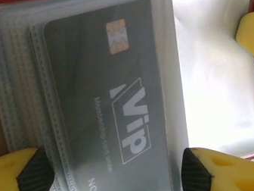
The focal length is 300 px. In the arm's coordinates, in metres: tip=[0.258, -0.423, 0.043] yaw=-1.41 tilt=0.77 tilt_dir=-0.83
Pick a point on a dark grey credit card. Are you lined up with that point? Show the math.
Dark grey credit card: pixel (107, 91)
Spot straight below the gripper: (107, 157)
Gap right in the image ≈ -0.001 m
Gap up in the image ≈ 0.021 m
Image right, in the arm's axes = (cos(yaw), sin(yaw)) = (cos(-1.41), sin(-1.41)) = (0.160, -0.987)
Image up, in the arm's axes = (-sin(yaw), cos(yaw)) = (0.987, 0.160)
Move = gap right × image right + gap up × image up = -0.001 × (0.160, -0.987) + 0.021 × (0.987, 0.160) = (0.021, 0.004) m
Target = tip + move = (0.258, -0.423) + (0.021, 0.004) = (0.279, -0.419) m
Distance to move = √(0.021² + 0.004²) = 0.021 m
Lined up (within 0.02 m)? 0.021 ≥ 0.02, so no
